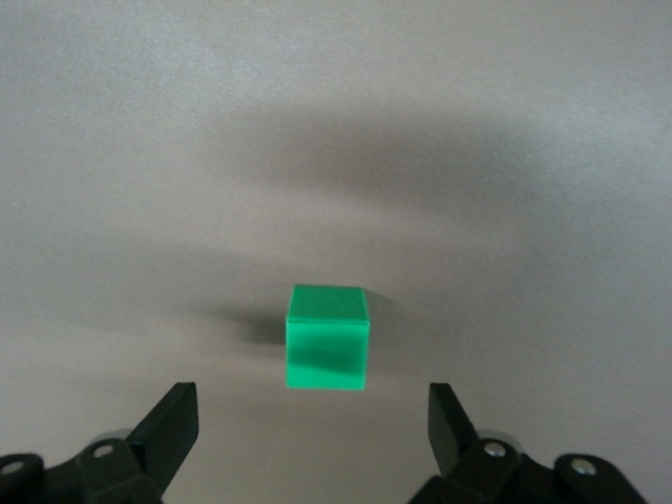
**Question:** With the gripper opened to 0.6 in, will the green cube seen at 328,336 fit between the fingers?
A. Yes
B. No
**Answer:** B

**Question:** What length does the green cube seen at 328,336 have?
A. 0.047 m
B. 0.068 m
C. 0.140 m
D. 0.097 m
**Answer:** A

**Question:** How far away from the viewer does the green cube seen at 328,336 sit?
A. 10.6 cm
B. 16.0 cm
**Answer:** B

